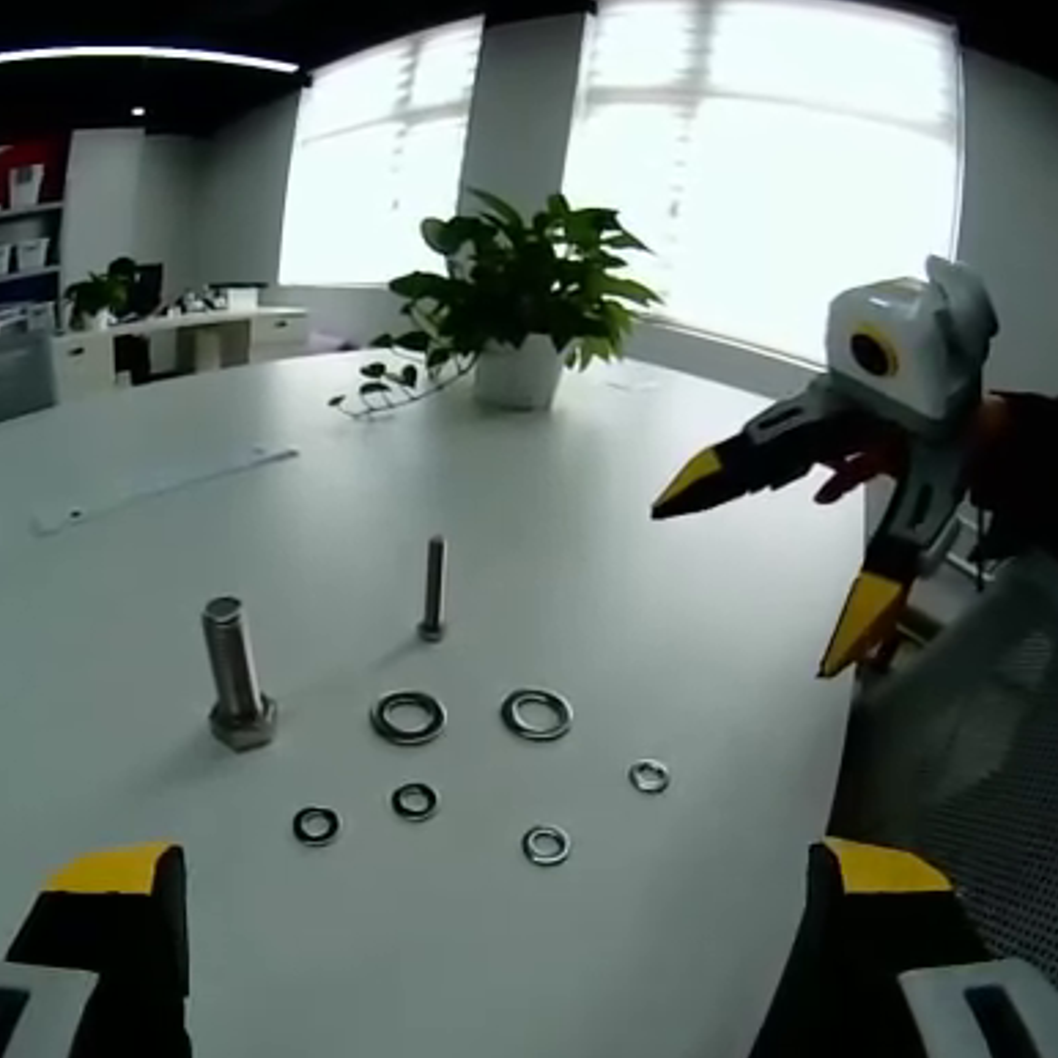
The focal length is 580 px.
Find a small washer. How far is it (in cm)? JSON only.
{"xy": [516, 700], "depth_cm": 29.0}
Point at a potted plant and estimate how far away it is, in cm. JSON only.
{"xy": [530, 300], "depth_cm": 76.7}
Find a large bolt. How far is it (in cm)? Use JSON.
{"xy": [242, 719], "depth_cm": 23.8}
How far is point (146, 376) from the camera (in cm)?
282.8
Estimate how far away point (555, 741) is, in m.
0.268
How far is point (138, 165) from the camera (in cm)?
327.9
